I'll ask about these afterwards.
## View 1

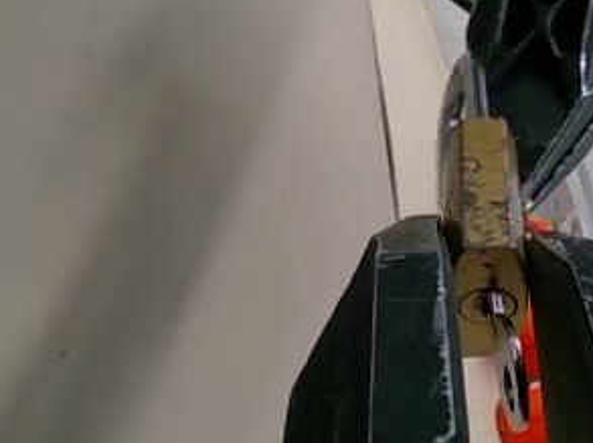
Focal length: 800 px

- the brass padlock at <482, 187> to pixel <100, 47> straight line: 6.4 inches
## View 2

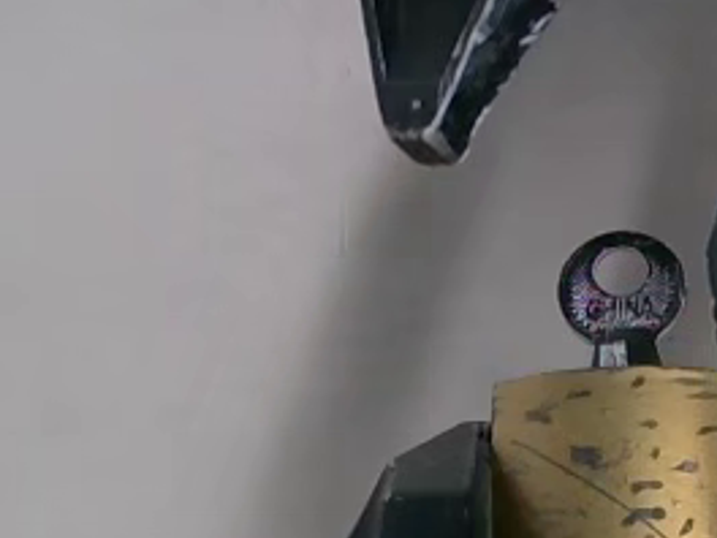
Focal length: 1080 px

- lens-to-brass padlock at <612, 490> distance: 3.6 inches
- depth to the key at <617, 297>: 4.3 inches
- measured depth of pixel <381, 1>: 3.9 inches
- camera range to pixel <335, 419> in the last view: 7.9 inches
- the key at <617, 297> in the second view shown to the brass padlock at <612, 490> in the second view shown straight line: 1.0 inches
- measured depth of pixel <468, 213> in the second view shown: 9.0 inches
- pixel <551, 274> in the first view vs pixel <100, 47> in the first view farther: Pixel <100, 47> in the first view
